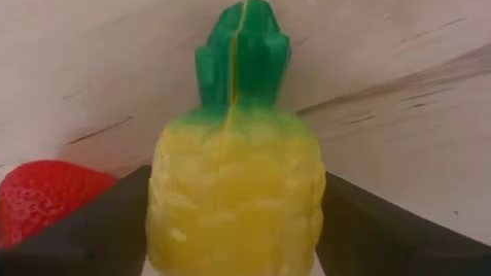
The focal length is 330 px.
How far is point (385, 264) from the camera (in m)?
0.065
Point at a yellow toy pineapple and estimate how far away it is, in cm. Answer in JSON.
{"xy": [238, 181], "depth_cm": 7.2}
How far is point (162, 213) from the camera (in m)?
0.078
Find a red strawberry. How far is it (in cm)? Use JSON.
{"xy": [45, 188], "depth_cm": 9.7}
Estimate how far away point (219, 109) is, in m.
0.081
